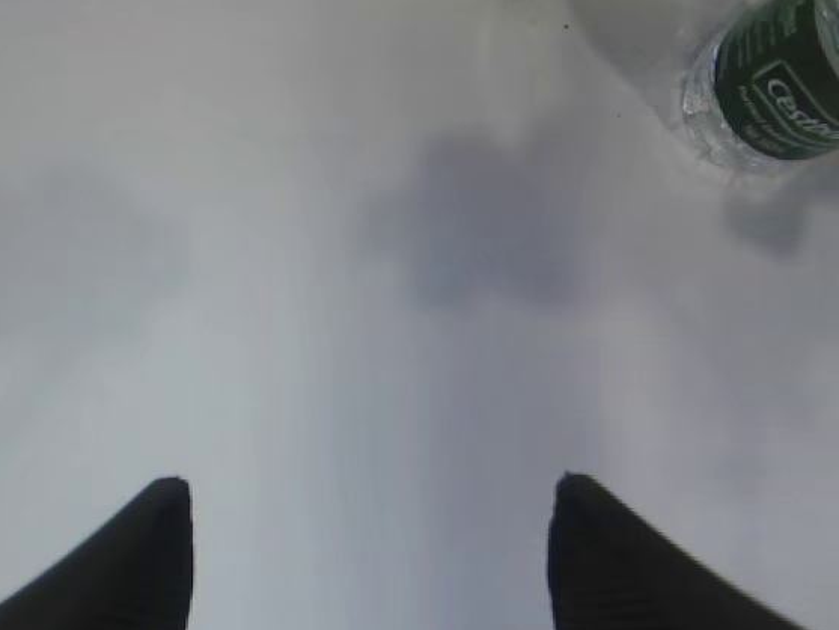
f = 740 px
distance from fingertips to the bottle at pixel (776, 74)? Give it in millimetres. Return JSON.
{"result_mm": 212}
